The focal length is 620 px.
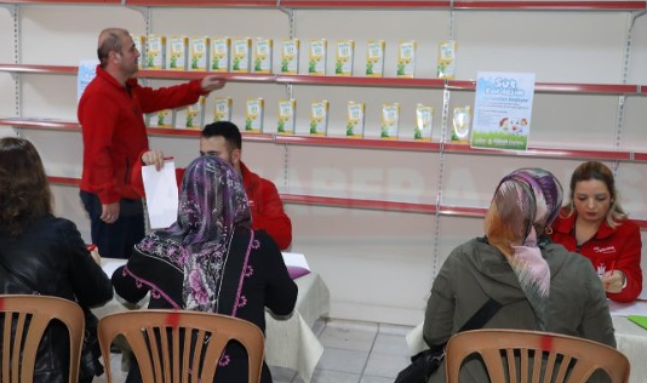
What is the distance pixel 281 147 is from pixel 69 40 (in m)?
1.70

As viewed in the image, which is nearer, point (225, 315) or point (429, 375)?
point (225, 315)

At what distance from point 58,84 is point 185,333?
3396mm

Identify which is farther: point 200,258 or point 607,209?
point 607,209

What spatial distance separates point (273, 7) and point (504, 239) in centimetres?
267

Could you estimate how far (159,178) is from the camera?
8.93 feet

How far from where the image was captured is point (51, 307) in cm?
163

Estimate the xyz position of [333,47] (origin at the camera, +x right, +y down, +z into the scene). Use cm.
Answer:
(6, -91, 390)

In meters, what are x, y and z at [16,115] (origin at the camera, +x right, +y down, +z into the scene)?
(-2.23, -0.55, 4.41)

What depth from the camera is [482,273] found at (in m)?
1.68

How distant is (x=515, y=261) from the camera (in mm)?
1655

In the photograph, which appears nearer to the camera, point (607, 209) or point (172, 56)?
point (607, 209)

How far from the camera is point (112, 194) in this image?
10.3 feet

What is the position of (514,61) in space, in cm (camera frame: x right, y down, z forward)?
(114, -78, 371)

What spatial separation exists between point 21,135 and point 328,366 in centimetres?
281

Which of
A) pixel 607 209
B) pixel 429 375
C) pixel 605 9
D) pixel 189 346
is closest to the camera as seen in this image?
pixel 189 346

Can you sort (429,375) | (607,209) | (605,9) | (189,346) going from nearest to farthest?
(189,346) < (429,375) < (607,209) < (605,9)

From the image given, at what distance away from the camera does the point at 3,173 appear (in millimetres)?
1775

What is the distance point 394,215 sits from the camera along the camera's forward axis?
3989 mm

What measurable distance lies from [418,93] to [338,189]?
2.61 feet

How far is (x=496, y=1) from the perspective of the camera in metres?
3.45

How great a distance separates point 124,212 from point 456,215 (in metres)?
1.87

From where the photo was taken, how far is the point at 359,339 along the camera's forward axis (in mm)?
3804
